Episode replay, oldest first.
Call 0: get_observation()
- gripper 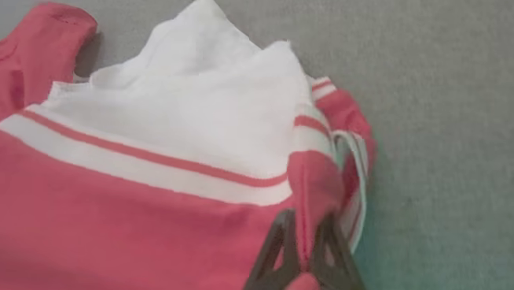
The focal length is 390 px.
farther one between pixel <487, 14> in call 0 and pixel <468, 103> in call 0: Pixel <487, 14> in call 0.
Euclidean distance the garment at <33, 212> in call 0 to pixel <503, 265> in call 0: 19.4 cm.
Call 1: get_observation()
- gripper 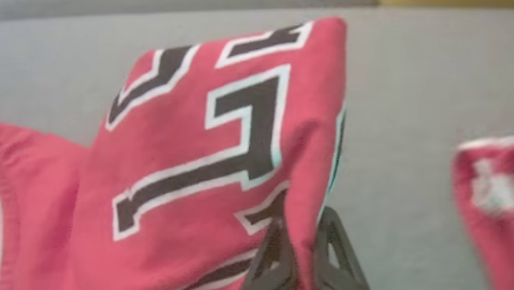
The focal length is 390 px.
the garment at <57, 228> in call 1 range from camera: 13.1 cm.
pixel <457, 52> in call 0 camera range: 18.9 cm.
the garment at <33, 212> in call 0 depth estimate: 17.6 cm.
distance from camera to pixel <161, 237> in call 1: 10.0 cm.
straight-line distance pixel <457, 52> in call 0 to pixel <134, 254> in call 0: 17.6 cm.
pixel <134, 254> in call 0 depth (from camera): 15.4 cm.
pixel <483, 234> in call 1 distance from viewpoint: 17.3 cm.
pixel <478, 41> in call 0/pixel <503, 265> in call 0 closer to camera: Pixel <503, 265> in call 0.
